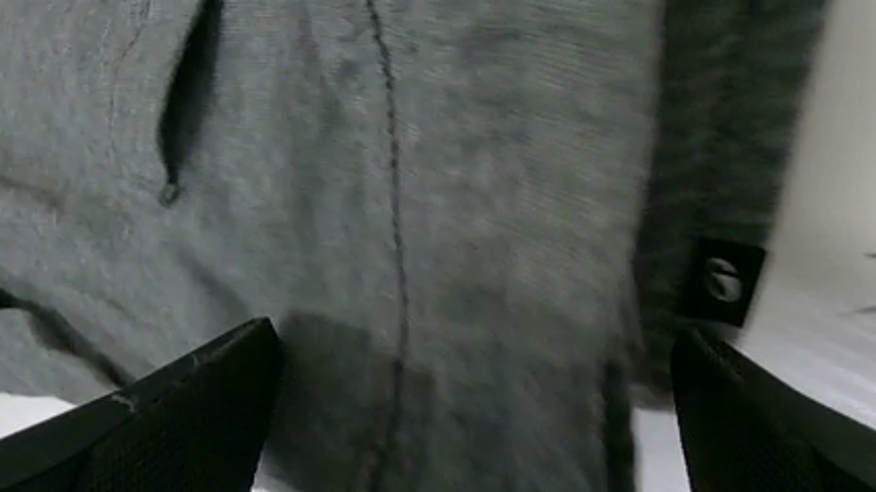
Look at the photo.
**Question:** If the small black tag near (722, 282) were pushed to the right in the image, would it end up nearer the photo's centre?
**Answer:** no

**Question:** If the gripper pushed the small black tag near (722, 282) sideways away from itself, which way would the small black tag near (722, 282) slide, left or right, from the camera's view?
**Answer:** right

